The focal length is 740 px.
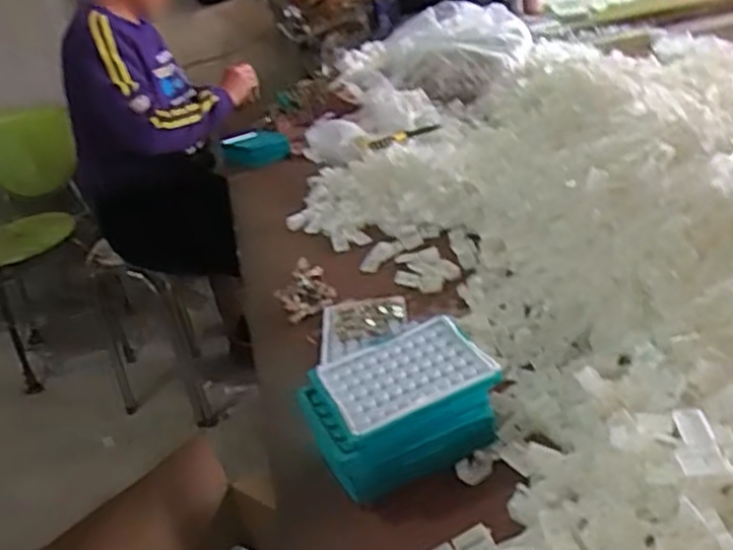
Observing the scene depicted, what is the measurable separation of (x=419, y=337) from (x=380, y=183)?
1.983 feet

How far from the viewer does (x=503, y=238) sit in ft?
3.087

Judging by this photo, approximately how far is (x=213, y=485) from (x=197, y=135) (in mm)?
778

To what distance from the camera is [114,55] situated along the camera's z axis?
5.107 feet

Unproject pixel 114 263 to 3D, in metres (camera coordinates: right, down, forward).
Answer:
(-0.661, -0.031, 1.949)

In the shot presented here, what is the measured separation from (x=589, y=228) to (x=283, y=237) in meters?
0.510

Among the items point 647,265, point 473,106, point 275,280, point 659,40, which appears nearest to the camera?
point 647,265

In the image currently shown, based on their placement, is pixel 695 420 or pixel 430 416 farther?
pixel 430 416

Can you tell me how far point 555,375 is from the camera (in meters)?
0.693

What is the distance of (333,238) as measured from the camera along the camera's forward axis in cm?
109.2

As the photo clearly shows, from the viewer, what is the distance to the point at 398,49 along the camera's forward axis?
1.718 m

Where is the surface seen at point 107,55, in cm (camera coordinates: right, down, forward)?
(-54.7, -46.3, 156.7)

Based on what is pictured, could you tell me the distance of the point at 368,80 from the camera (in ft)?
5.756

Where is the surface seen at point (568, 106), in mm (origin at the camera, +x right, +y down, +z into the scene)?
(323, -271, 1191)

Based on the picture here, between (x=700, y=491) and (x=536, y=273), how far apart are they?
393mm

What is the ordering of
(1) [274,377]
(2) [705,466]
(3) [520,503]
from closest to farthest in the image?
(2) [705,466] < (3) [520,503] < (1) [274,377]

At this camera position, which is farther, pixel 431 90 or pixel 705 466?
pixel 431 90

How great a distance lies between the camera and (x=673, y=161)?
84.8 cm

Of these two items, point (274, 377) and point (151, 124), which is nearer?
point (274, 377)

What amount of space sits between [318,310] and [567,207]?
323mm

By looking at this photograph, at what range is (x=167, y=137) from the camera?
1.695 metres

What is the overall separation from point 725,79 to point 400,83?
714 millimetres

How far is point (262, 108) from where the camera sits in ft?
6.208
